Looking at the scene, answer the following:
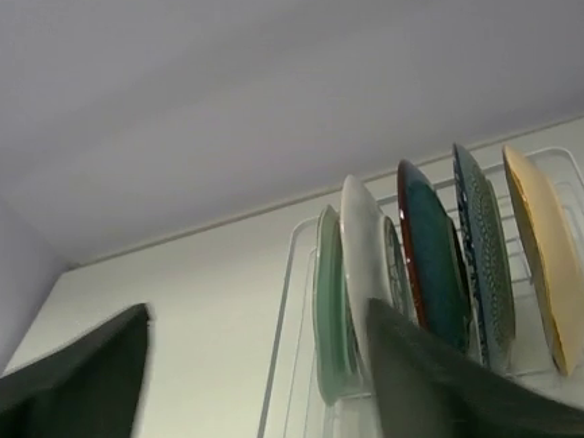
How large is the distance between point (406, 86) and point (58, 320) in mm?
715

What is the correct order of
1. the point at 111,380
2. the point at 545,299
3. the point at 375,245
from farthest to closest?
the point at 375,245 > the point at 545,299 > the point at 111,380

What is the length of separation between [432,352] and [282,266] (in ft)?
2.20

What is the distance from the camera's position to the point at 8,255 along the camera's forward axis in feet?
3.29

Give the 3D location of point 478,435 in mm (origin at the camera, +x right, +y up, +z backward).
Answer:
(24, -28, -67)

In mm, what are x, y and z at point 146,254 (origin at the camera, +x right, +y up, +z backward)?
(-269, -65, -974)

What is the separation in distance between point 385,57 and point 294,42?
12.6 cm

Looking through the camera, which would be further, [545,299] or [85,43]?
[85,43]

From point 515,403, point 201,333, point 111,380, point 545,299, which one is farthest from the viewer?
point 201,333

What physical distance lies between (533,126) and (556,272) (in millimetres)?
464

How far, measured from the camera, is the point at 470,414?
72mm

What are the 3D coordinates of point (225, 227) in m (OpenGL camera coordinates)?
(-0.114, -0.015, -0.919)

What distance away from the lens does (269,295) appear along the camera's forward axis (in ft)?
2.41

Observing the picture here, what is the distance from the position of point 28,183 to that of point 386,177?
26.23 inches

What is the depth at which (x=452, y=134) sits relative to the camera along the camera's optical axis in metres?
0.80

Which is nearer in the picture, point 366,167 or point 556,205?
point 556,205

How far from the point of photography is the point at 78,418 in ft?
0.30

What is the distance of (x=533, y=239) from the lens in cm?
35.7

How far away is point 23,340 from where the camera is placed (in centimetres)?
96.2

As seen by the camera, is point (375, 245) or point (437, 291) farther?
point (375, 245)

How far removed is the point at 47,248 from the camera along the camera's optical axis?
1086mm

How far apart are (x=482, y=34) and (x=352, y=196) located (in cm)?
39.5

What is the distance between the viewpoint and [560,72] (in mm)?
714
